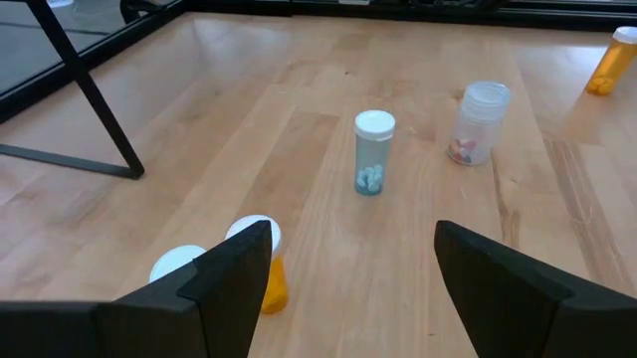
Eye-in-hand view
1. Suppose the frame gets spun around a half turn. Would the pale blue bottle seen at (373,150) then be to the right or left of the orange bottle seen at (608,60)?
right
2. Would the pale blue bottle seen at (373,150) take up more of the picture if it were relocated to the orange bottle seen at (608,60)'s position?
no
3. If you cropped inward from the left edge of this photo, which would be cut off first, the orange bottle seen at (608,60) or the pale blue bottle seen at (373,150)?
the pale blue bottle
